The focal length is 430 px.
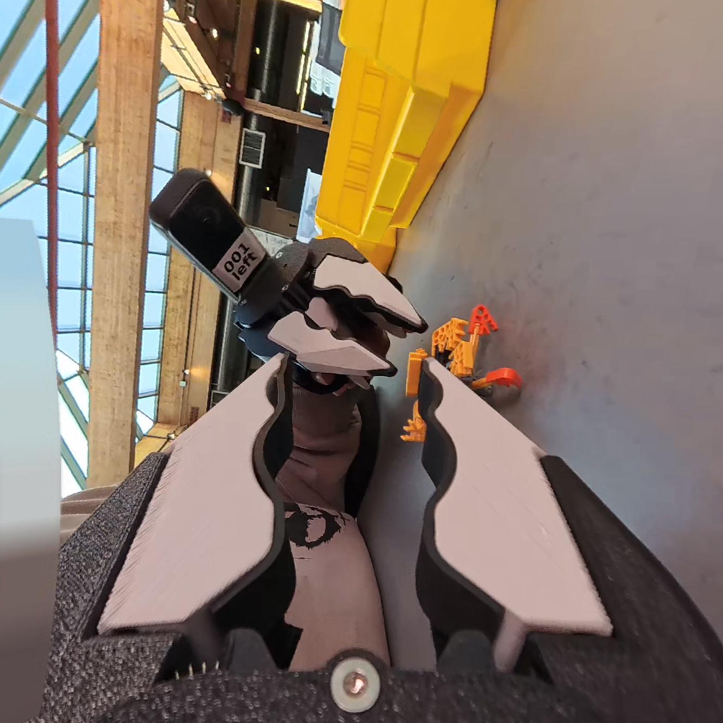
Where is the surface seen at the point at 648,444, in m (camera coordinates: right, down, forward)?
(0.072, 0.022, 0.108)

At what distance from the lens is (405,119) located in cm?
32.7

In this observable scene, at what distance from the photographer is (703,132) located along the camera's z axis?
119 mm

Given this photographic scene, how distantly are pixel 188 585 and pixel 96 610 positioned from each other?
0.043 ft

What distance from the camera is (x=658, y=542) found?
9.8cm

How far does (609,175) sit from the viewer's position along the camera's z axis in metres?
0.154

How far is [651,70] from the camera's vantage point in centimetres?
14.7

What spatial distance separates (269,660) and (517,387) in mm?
150

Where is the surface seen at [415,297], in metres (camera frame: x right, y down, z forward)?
(0.048, -0.052, 0.396)

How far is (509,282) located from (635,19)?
0.095 metres

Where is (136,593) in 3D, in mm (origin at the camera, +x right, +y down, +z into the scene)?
(-34, 36, 62)

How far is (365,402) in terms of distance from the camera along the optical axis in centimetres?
45.5

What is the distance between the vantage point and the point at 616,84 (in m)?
0.163

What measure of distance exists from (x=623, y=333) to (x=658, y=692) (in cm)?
9.8

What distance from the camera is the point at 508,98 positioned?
0.272 meters

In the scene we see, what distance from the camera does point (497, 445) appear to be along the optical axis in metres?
0.095
